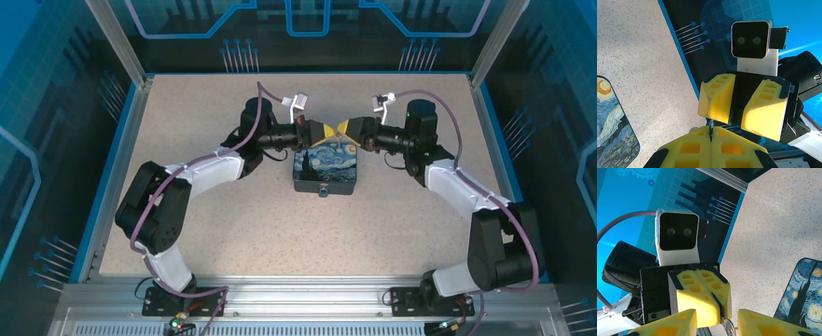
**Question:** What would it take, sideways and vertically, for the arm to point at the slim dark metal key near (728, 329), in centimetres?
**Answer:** 0.8 centimetres to the right / 1.8 centimetres down

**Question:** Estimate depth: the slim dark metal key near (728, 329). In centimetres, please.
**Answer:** 10.5 centimetres

